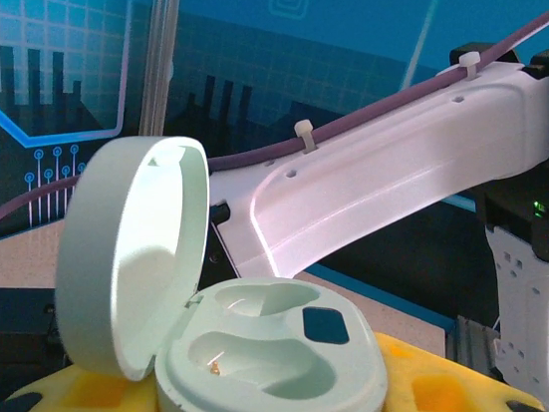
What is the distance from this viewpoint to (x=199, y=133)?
84.4 centimetres

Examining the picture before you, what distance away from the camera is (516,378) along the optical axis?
34.6cm

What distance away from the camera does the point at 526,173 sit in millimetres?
233

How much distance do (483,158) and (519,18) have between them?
21.02 inches

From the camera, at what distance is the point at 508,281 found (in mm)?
299

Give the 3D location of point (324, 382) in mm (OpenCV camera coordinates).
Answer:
(8, 28, 61)

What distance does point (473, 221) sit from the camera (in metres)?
0.672

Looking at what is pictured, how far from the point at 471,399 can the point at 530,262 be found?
0.827 feet

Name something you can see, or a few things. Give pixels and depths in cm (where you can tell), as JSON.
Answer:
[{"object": "pale mint charging case", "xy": [276, 374], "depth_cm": 6.7}, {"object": "lid", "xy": [132, 259]}]

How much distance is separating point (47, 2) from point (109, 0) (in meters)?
0.124

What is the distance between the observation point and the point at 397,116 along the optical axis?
0.638 feet

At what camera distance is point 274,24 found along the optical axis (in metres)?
0.726

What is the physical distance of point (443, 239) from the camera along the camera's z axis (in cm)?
69.8

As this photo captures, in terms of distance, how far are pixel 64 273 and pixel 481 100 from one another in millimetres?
196

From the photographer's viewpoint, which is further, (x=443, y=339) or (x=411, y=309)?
(x=411, y=309)

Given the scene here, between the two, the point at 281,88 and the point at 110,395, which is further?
the point at 281,88

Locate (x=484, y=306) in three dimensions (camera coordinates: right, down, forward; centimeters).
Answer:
(37.8, 18.1, 69.7)

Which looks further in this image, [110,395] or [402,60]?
[402,60]
